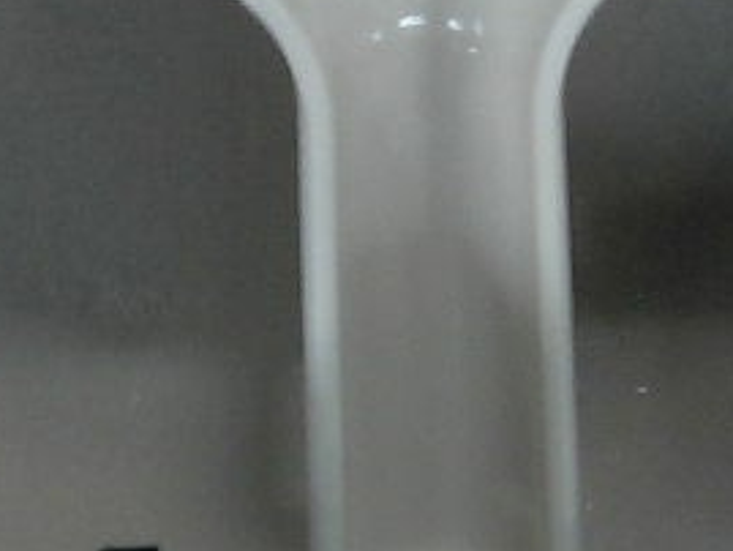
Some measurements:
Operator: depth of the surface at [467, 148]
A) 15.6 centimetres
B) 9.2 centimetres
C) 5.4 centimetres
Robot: A)
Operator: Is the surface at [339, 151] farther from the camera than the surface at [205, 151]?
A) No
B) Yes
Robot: A)
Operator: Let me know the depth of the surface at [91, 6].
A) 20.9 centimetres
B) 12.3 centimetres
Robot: A)
